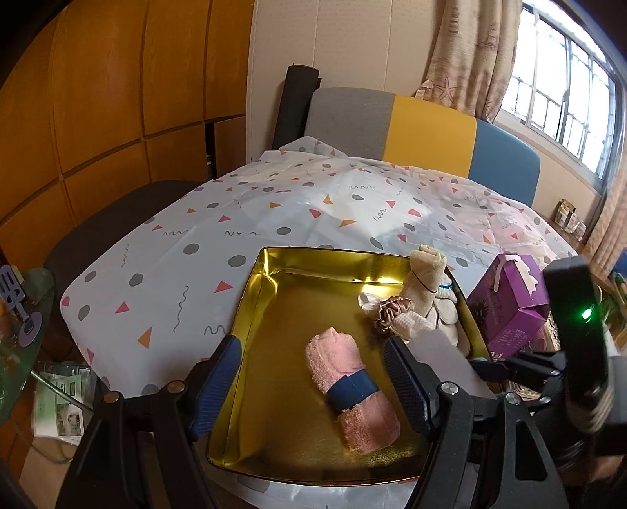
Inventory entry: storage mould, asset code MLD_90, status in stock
### I need the actual distance from the shallow gold metal tray at 251,298 to the brown satin scrunchie at 392,311, not the on-screen one.
167 mm

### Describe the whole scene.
A shiny gold tray with soft fabric items rests on a white cover printed with small shapes, beside a purple box. Behind it is a padded panel in grey, yellow and blue, with a bright window and curtains at the right. Curved wooden panelling fills the left side, and black gripper parts reach in from the bottom.

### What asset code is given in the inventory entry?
MLD_90

### Any idea how far the point at 421,141 is from the point at 222,172?
1047 mm

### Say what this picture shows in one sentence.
A gold tray holding a rolled pink cloth and some cream-coloured fabric items sits on a patterned white cover, with black gripper parts in the foreground.

### So how far away from us is the point at 422,400 in this picture?
67 mm

### What's the depth to the shallow gold metal tray at 251,298?
287 mm

